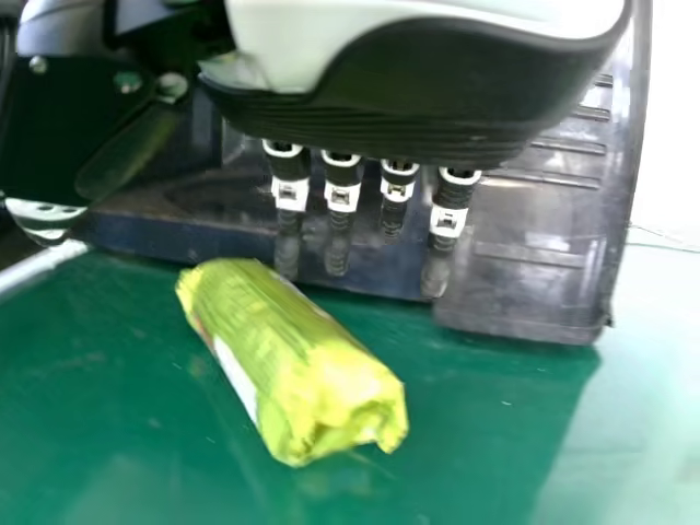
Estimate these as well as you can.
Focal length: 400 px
[request] How far from the camera would you say the surface at (248, 348) is?
[reply] 0.151 meters
[request] Compute the depth of the surface at (512, 453) in camera coordinates.
[reply] 0.150 meters
[request] The surface at (364, 272) vs the surface at (560, 261): is the first one farther from the camera? Return a boolean.
[reply] True
[request] Need to know the nearer one: the surface at (632, 383) or the surface at (387, 294).
[reply] The surface at (632, 383)
